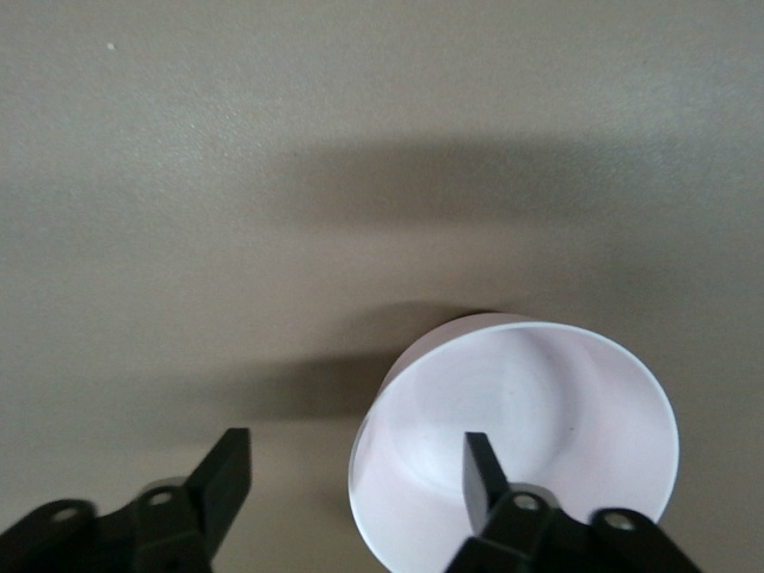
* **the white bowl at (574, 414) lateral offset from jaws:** right by 9cm
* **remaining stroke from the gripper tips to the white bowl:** 3cm
